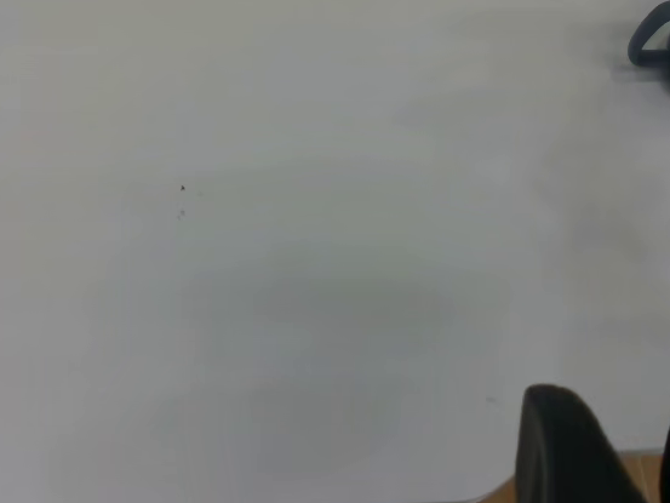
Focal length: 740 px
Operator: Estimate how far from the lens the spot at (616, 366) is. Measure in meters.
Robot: 0.48 meters
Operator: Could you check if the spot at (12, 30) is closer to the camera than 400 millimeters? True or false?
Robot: false
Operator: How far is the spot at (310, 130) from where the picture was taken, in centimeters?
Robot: 57 centimeters
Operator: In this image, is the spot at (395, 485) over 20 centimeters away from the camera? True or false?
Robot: true
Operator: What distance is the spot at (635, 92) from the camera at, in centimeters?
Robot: 58 centimeters
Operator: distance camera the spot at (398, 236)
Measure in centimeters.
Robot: 53 centimeters
